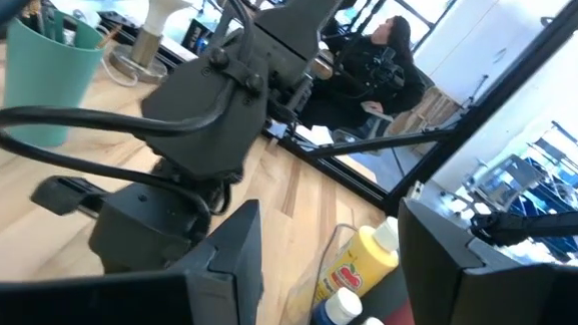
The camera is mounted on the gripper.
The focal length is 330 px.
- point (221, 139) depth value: 7 inches.
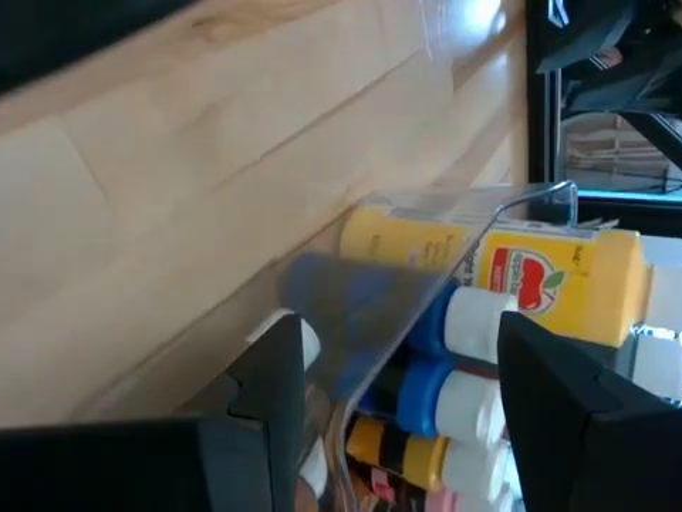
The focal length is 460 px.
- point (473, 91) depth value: 16 inches.
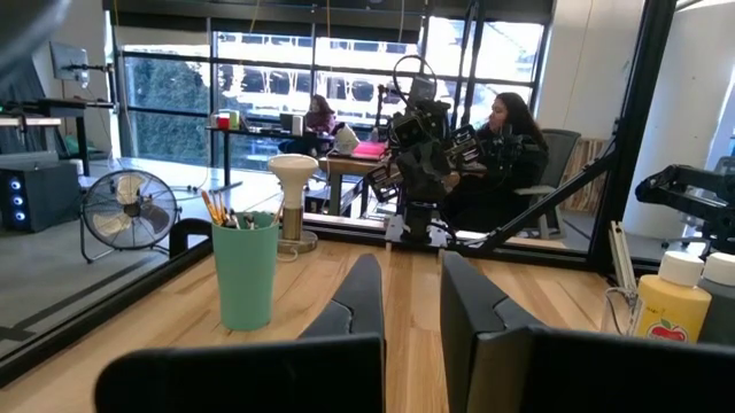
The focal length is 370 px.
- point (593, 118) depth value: 151 inches.
